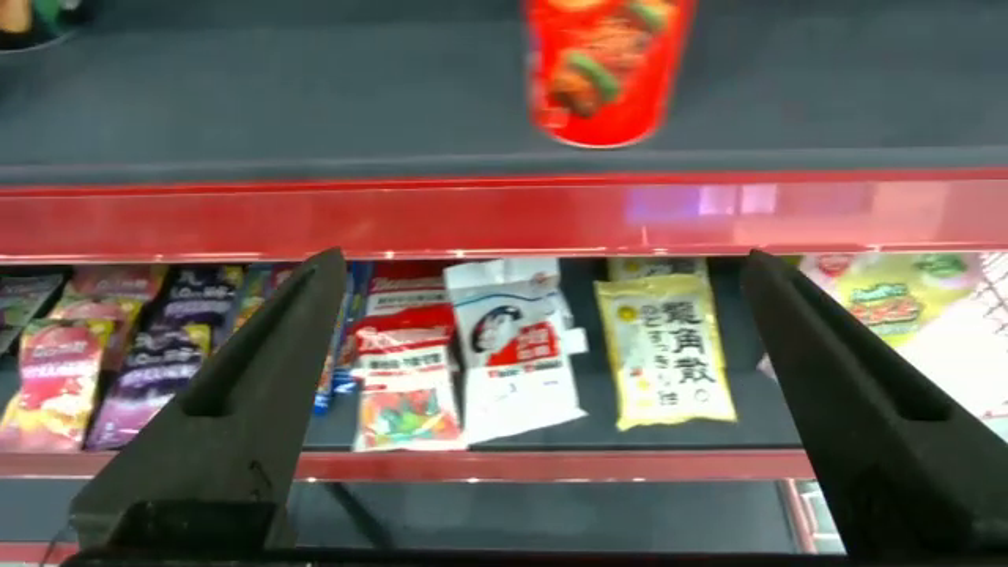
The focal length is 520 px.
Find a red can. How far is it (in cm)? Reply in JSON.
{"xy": [607, 63], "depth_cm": 20.9}
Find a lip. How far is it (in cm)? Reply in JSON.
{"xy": [504, 213], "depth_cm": 24.0}
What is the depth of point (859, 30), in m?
0.294
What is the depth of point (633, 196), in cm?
23.6
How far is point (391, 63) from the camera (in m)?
0.303
